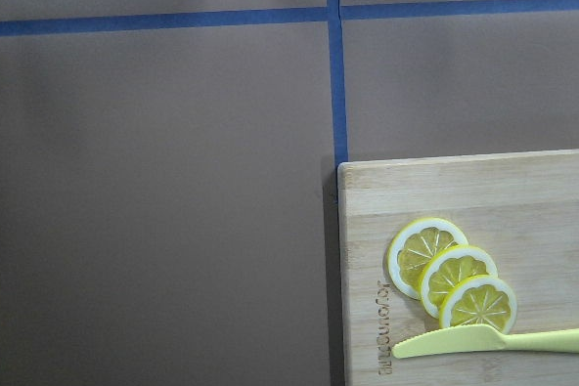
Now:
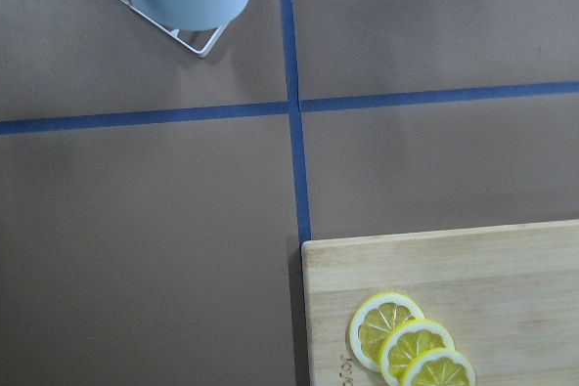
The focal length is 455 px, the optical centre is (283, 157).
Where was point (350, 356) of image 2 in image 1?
[387, 282]
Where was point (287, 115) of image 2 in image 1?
[325, 23]
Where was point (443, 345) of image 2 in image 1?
[486, 272]
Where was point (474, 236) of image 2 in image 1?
[525, 160]
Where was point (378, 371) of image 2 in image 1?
[417, 298]
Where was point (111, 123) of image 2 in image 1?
[130, 26]
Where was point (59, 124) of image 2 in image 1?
[70, 26]
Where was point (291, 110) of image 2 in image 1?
[331, 17]
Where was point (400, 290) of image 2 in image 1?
[443, 215]
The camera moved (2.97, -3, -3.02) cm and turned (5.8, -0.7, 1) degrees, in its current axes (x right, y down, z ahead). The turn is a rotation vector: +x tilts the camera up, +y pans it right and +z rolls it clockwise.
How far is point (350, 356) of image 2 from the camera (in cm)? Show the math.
Match in image 1: (387, 282)
Lens distortion: small
With the camera's turn undone = (387, 282) rotated by (-5.8, 0.7, -1) degrees = (399, 332)
Parallax in x = 399 - 350 = 49 px
Pixels from centre = 399 - 283 = 116 px
Depth = (focal length * move right - pixels from centre * move ahead) / parallax = (455 * 2.97 - 116 * (-3.02)) / 49 = (1351.35 - (-350.32)) / 49 = 1701.67 / 49 = 34.7 cm
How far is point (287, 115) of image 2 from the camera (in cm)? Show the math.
Match in image 1: (325, 23)
Lens distortion: small
With the camera's turn undone = (325, 23) rotated by (-5.8, 0.7, -1) degrees = (328, 71)
Parallax in y = 71 - 115 = -44 px
Pixels from centre = 71 - 157 = -86 px
Depth = (focal length * move down - pixels from centre * move ahead) / parallax = (455 * (-3) - (-86) * (-3.02)) / (-44) = (-1365 - 259.72) / (-44) = -1624.72 / (-44) = 36.9 cm
